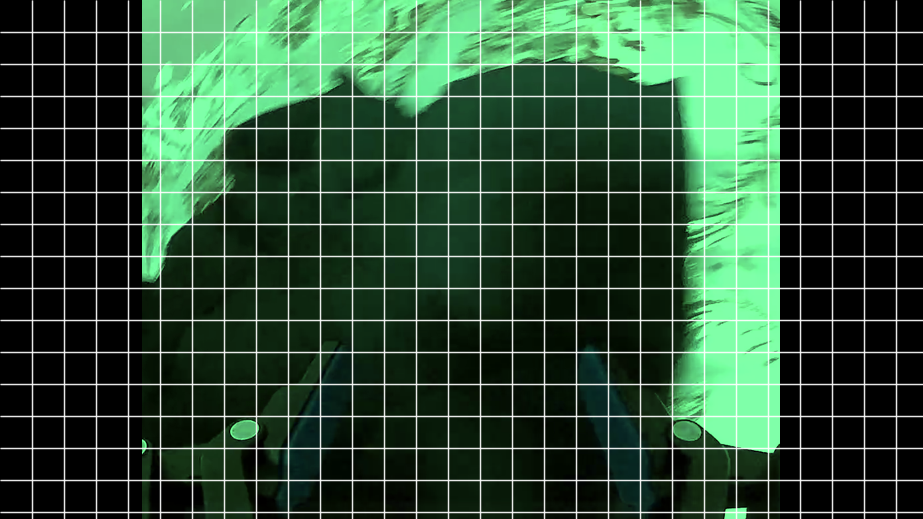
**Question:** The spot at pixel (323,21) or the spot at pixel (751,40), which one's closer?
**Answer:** the spot at pixel (751,40)

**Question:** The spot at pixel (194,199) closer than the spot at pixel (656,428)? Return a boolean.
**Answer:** false

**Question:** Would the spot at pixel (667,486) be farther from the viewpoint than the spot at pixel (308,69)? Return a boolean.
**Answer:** false

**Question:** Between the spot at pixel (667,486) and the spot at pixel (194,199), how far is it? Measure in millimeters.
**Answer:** 535 millimeters

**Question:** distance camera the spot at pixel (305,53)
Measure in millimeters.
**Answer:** 483 millimeters

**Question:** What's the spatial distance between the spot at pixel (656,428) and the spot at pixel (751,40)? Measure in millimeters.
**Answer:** 247 millimeters

